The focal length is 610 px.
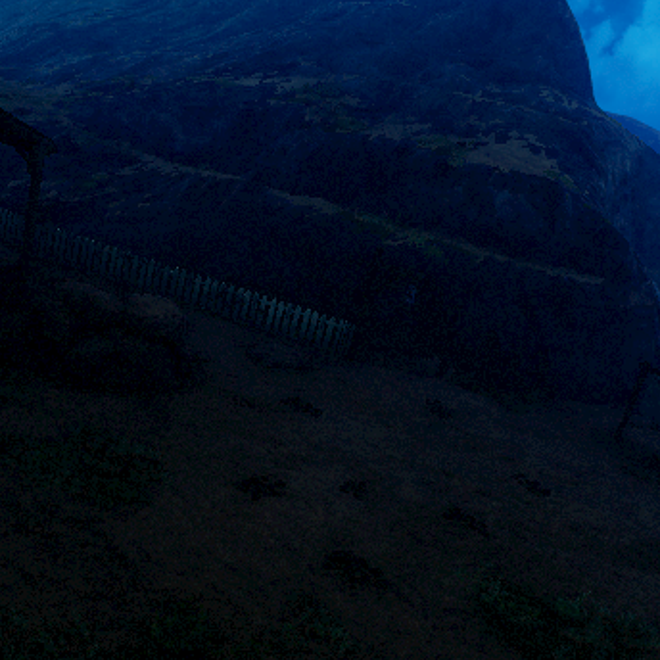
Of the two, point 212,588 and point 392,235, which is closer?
point 212,588

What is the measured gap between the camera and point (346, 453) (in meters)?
10.5

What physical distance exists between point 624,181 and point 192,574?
118 ft

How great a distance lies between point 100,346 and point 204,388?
7.13ft

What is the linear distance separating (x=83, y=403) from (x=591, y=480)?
33.0ft

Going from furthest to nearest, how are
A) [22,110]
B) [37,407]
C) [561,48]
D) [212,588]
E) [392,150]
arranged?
1. [561,48]
2. [22,110]
3. [392,150]
4. [37,407]
5. [212,588]

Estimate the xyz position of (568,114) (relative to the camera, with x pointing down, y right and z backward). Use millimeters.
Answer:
(-11650, 13022, -34675)

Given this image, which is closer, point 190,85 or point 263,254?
point 263,254

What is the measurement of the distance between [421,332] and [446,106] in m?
17.9

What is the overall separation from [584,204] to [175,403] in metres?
19.6

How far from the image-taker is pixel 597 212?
24.5 meters

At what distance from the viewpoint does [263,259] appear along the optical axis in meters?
20.0

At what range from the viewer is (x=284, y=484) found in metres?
8.56

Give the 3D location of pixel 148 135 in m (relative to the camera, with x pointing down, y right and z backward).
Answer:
(-9.29, -8.80, -30.51)

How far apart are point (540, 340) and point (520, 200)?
21.0 ft

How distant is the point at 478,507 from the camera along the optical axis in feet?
31.9

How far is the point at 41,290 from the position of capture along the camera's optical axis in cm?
1134

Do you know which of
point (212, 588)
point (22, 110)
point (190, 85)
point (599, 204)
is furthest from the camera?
point (190, 85)

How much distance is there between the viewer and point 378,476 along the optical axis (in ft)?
32.4

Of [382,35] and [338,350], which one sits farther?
[382,35]

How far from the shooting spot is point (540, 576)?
26.6 ft

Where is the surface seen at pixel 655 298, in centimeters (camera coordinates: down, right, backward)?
(-106, 1171, -2235)

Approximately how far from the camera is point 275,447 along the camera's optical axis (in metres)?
9.89
